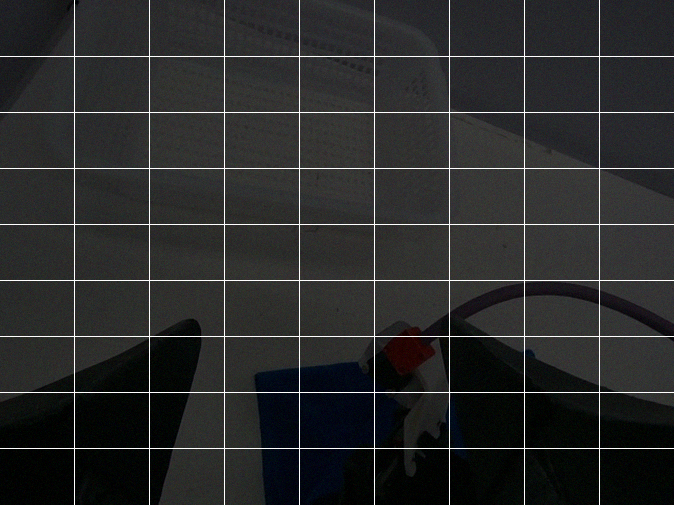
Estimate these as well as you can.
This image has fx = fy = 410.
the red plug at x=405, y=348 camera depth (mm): 218
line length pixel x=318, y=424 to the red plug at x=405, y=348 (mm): 185
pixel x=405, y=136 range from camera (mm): 477
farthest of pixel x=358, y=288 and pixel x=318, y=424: pixel x=358, y=288
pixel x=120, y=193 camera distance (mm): 394
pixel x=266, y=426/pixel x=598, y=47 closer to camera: pixel x=266, y=426
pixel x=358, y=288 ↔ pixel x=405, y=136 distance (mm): 188
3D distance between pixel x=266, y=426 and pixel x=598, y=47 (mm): 570
